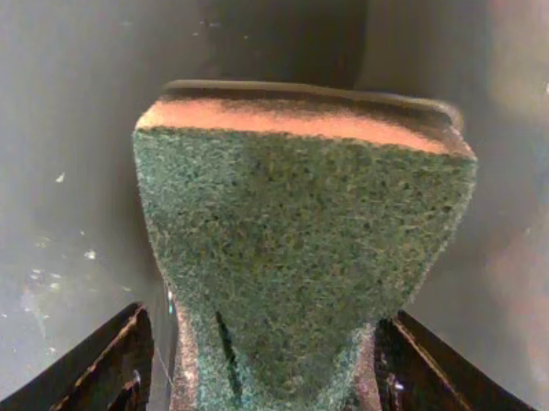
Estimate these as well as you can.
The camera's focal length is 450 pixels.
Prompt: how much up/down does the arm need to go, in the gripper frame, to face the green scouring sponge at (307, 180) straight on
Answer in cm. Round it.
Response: On the wrist cam picture, the green scouring sponge is away from where the fingers aim, vertically, by 4 cm up.

